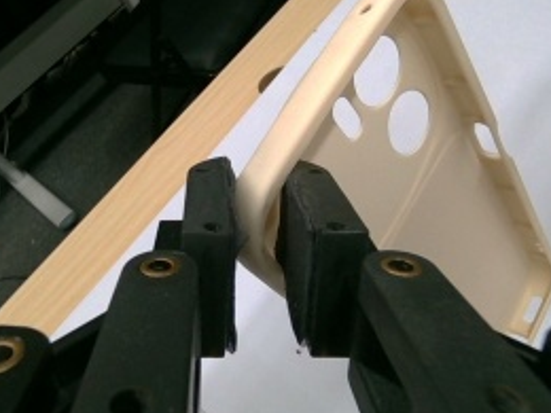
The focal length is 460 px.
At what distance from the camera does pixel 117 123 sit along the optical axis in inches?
63.70

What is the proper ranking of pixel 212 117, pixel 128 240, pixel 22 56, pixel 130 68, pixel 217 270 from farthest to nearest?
pixel 22 56 → pixel 130 68 → pixel 212 117 → pixel 128 240 → pixel 217 270

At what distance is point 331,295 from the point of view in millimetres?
81

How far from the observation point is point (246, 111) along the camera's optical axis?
1.579 ft

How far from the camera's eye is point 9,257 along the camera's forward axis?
1365 millimetres

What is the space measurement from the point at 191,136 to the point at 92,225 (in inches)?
5.45

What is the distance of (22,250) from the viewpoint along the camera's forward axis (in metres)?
1.366

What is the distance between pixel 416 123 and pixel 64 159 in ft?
4.900

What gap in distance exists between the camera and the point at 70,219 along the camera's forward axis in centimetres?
137.7

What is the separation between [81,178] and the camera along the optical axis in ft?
4.894

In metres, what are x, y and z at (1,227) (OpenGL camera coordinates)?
(-0.929, -0.073, -1.464)

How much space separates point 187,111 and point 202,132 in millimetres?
46

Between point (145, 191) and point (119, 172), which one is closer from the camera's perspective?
point (145, 191)

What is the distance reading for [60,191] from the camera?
148.3 cm

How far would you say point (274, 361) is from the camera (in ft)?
0.977

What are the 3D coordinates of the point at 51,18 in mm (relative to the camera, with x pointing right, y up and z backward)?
(-759, 642, -1475)

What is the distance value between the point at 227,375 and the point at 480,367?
10.51 inches

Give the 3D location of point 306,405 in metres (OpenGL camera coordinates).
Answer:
(0.017, -0.118, -0.277)

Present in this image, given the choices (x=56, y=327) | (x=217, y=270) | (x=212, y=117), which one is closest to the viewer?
(x=217, y=270)

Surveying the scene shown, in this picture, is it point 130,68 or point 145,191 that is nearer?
point 145,191

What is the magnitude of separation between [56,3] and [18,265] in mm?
933

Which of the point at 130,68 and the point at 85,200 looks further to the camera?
the point at 85,200

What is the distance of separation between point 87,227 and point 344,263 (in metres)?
0.419
